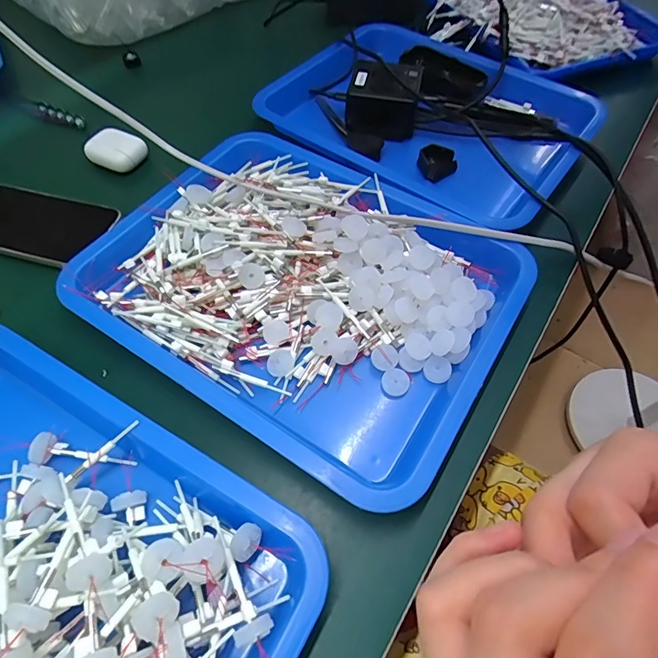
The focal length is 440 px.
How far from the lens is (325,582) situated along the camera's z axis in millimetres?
247

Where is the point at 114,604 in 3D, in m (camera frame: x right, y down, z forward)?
(-0.112, 0.144, 0.230)

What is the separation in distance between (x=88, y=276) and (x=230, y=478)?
0.21 metres

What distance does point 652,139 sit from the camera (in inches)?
47.83

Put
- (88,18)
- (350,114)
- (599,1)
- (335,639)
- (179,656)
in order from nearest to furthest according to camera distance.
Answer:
1. (179,656)
2. (335,639)
3. (350,114)
4. (88,18)
5. (599,1)

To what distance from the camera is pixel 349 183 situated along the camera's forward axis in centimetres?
42.6

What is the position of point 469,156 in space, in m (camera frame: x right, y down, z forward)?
(0.159, -0.196, 0.498)

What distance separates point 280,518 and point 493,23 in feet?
2.15

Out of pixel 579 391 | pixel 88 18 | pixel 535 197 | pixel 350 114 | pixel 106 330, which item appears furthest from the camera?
pixel 579 391

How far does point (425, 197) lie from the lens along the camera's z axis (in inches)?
16.16

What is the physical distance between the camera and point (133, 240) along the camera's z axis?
0.39 m

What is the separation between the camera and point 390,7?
634 mm

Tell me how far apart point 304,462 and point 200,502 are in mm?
76

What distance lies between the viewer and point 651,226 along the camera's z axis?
1.27 m

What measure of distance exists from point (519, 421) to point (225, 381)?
4.071 feet

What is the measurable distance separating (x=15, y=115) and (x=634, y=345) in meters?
1.35

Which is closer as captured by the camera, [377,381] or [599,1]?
[377,381]

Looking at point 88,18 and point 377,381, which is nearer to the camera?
point 377,381

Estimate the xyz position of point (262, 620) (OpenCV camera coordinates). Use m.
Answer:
(-0.035, 0.155, 0.232)

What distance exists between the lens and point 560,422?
4.321ft

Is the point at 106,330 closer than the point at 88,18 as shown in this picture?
Yes

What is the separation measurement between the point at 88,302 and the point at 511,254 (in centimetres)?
35.0

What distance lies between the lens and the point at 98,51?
591 millimetres
